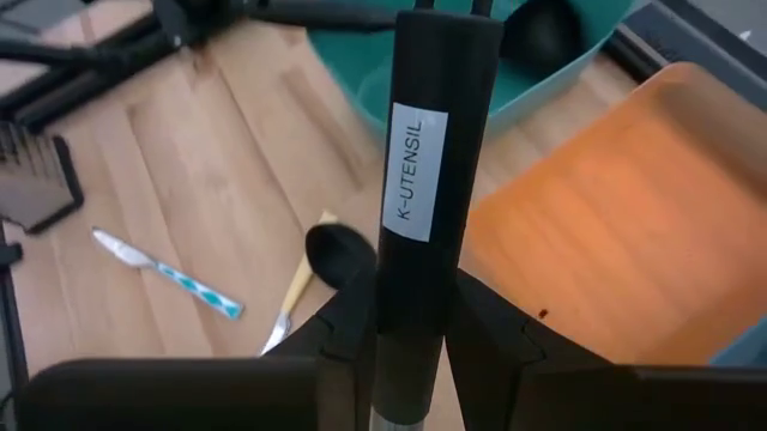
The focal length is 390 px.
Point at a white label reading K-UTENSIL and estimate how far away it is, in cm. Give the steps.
Location: (420, 125)
Endpoints: (403, 235), (420, 109)
Span in the image = √((420 − 403)² + (235 − 109)²) = 127 px
Physical span ≈ 2.7 cm
Depth = focal length × physical span / span in the image = 390 × 2.7 / 127 = 8.3 cm
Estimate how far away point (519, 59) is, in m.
0.413
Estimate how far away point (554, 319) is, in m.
0.347
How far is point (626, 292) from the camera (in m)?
0.346
